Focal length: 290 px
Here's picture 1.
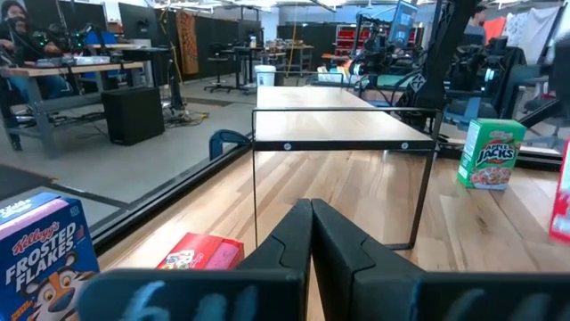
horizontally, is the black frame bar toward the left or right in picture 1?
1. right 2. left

1.

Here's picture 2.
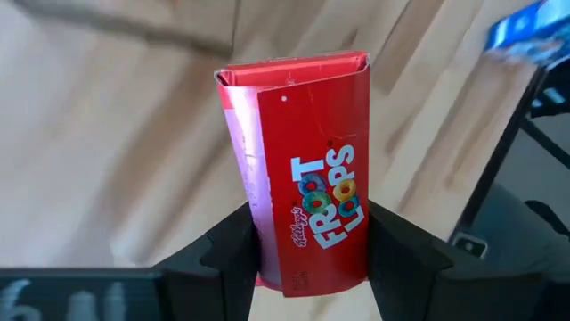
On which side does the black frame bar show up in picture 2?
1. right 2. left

1.

